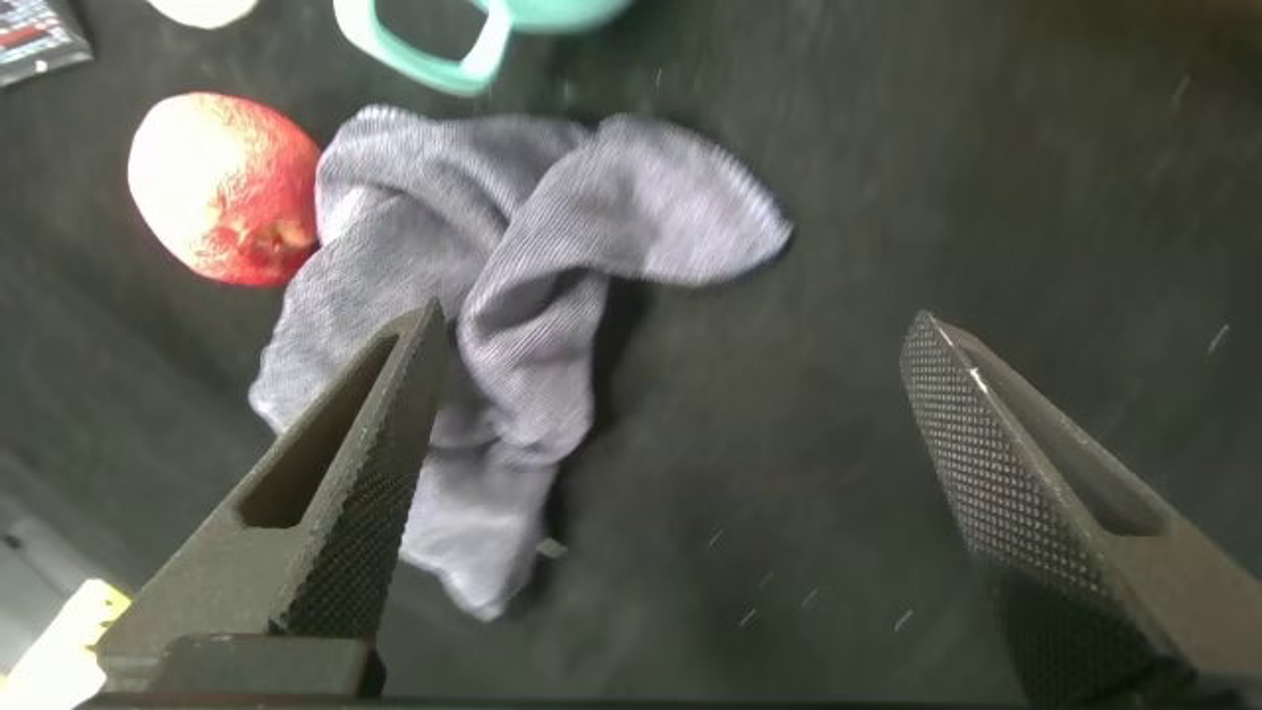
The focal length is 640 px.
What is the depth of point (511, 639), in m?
0.280
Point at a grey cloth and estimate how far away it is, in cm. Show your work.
Position in the image: (488, 213)
Opposite edges: (319, 169), (588, 376)
Span in the image = sqrt((588 - 319)^2 + (376 - 169)^2) = 339 px
Real span: about 12.3 cm
Distance from the camera = focal length * real span / span in the image = 640 * 12.3 / 339 = 23.2 cm
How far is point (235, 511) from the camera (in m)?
0.079
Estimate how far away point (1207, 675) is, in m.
0.064
